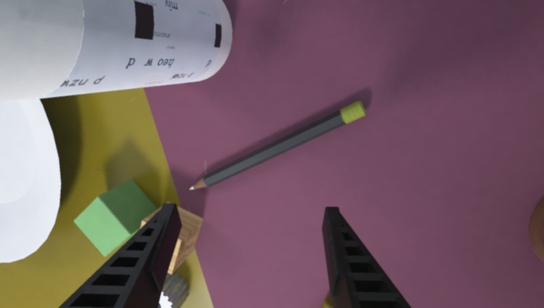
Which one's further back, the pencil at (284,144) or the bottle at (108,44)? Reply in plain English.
The pencil is farther.

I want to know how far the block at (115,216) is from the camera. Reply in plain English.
19.5 cm, roughly.

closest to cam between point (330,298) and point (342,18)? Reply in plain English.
Point (342,18) is closer.

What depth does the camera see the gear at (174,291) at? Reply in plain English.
It's roughly 22.5 cm from the lens.

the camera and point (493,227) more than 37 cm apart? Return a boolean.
false

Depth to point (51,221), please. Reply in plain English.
22.4 cm.

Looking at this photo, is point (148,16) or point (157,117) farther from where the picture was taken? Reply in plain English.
Point (157,117), by depth.

